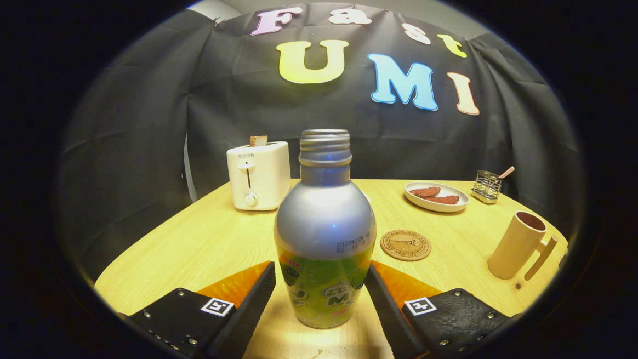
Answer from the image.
Q1. Find the distance between the spot at 215,187 and the camera. A rough figure will do.
A1. 71 cm

Q2. Find the distance between the spot at 180,135 and the camera. A rough figure will do.
A2. 60 cm

Q3. Find the distance between the spot at 364,299 and the camera. A rough figure will do.
A3. 14 cm

Q4. Find the distance between the spot at 248,84 and the camera. A rough figure will do.
A4. 59 cm

Q5. Find the distance between the spot at 214,116 and the camera. A rough figure will do.
A5. 62 cm

Q6. Find the distance between the spot at 269,118 and the camera. A rough figure will do.
A6. 63 cm

